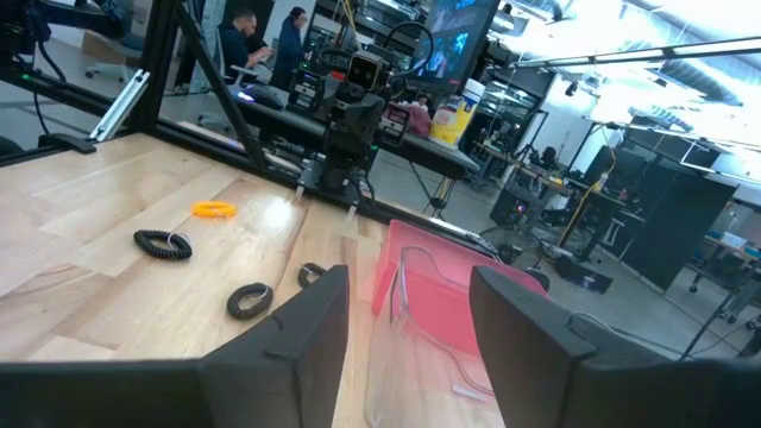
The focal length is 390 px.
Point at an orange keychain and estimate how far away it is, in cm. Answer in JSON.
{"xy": [207, 208], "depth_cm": 52.4}
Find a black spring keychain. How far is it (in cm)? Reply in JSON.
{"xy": [181, 251], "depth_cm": 41.0}
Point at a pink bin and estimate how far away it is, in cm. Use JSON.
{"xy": [440, 265], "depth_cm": 61.7}
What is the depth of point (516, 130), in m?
5.034
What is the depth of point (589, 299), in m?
3.712
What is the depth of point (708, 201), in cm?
450.3
